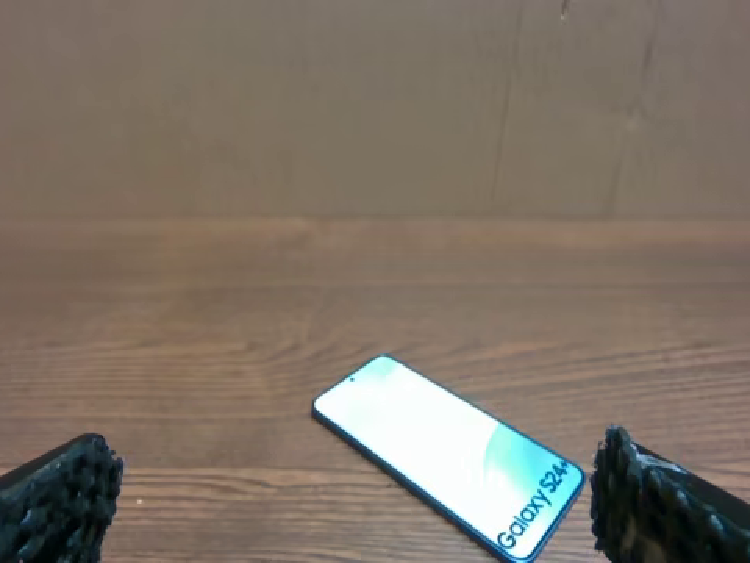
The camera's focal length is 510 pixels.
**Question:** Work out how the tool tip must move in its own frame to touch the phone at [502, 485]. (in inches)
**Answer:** 3.1 to the right, then 6.0 down, then 5.2 forward

